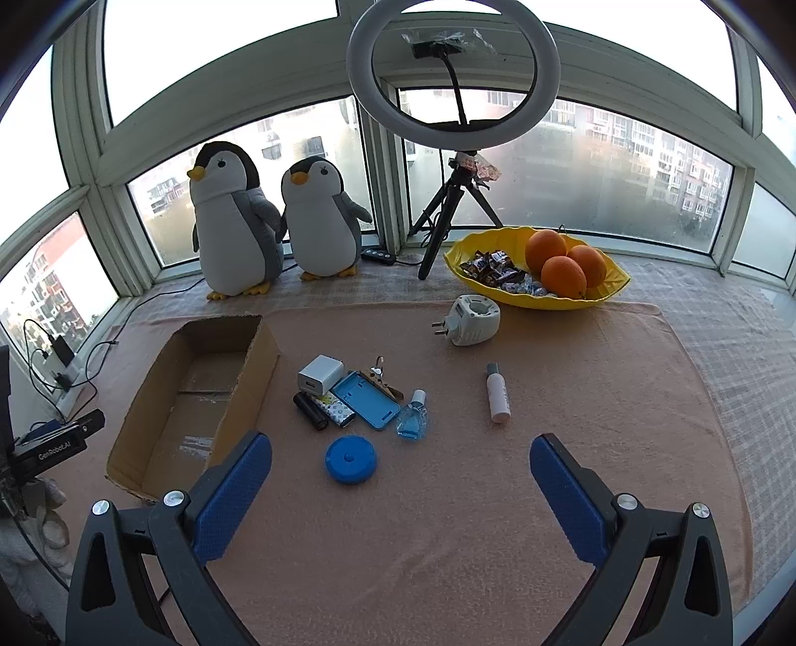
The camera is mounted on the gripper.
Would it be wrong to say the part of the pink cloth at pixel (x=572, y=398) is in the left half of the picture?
yes
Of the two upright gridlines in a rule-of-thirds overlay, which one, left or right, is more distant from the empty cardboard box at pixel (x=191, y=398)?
right
